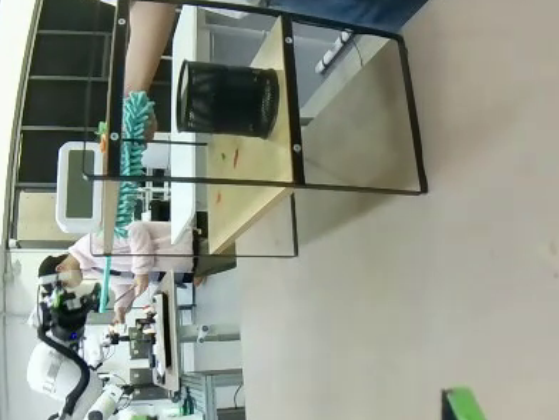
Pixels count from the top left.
### I need the actual distance from point (74,223) to point (33,43), not the on-screen one. (in meters)
~5.93 metres

### I need the actual distance from point (14,72) to point (10,12), not the on-screen one. (in meters)
~0.79 metres

### I need the actual distance from point (328,46) to point (488,357), not the on-screen one. (in meters)
~2.41 metres

### nearer the camera? point (496,345) or point (74,223)
point (496,345)

### How far away does point (33,43) sit from the point where this was shot in meters?
~5.59 metres

### depth of point (10,12)
(in meters)
~5.23 metres

### What depth does the camera see point (328,46) at in meters?
~2.64 metres

### Tell me the distance from the viewpoint to point (488,357). (in meters)
~0.45 metres

